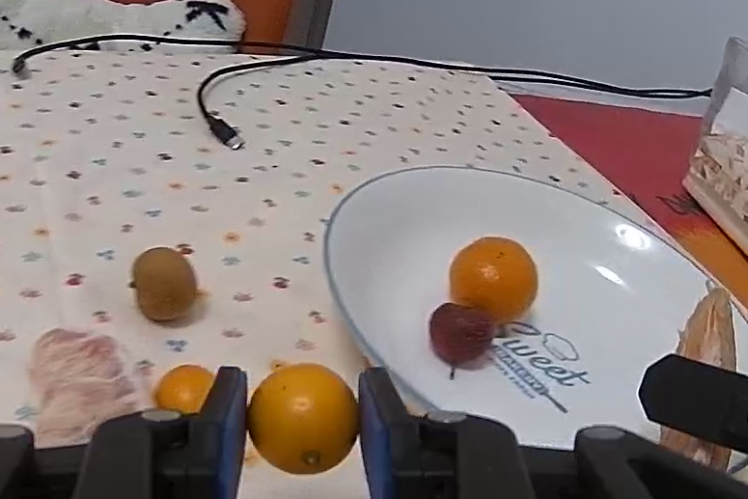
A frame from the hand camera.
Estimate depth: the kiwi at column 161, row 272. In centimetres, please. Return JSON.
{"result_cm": 26.6}
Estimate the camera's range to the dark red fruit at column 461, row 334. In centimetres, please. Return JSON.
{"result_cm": 27.1}
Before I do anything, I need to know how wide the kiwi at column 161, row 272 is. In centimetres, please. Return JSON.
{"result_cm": 2.4}
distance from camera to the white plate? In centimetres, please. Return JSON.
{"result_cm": 33.1}
